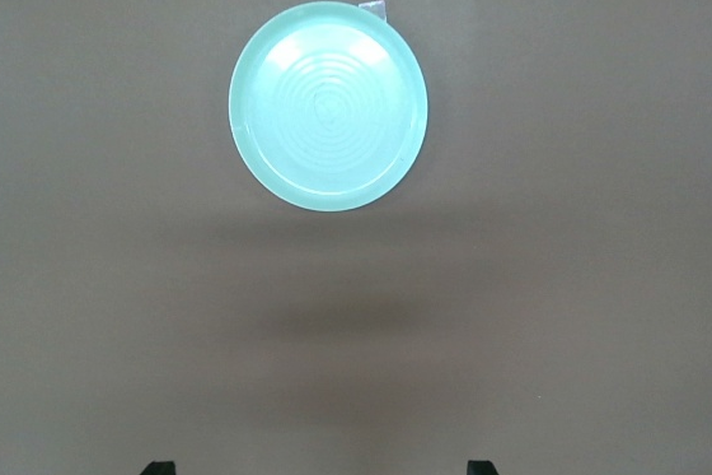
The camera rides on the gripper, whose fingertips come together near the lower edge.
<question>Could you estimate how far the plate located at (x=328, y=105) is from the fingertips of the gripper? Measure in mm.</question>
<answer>about 382 millimeters</answer>
